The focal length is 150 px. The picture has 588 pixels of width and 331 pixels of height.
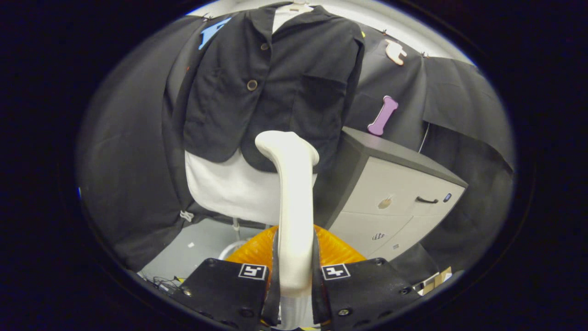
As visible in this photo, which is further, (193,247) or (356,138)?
(193,247)

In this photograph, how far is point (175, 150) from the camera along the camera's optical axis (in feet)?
2.493

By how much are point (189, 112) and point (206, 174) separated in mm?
175

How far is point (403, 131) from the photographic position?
808 mm

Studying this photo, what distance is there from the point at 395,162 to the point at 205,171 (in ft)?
1.337

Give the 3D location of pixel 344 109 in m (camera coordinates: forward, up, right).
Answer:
(0.330, 0.165, 0.114)

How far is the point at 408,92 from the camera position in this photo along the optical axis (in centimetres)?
66.7

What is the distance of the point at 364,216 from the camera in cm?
31.3

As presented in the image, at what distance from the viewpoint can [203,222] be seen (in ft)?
3.649

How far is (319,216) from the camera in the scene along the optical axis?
1.235 ft

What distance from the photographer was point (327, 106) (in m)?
0.275

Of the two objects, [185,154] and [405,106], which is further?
[405,106]

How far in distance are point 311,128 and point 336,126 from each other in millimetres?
62

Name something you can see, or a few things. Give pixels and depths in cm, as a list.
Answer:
- grey cabinet (395, 202): 29.0 cm
- white garment (229, 188): 31.9 cm
- black jacket (271, 87): 24.2 cm
- garment steamer (294, 197): 12.5 cm

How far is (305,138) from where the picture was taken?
292 mm

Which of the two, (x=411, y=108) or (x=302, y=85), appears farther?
(x=411, y=108)

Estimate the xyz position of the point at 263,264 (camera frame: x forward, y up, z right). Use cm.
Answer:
(7.3, -7.1, -2.2)

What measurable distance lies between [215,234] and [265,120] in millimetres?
1272
